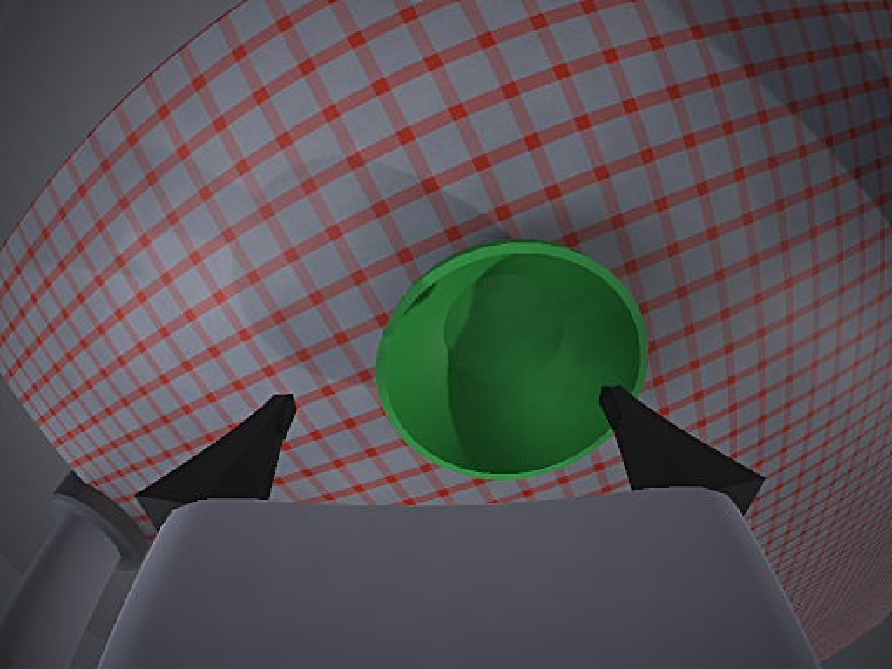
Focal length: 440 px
| sideways move to the bowl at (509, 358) | Right by 1.0 inches |
| TCP to the bowl along tool axis | 1.9 inches |
| gripper tip distance to point (457, 9) | 5.1 inches |
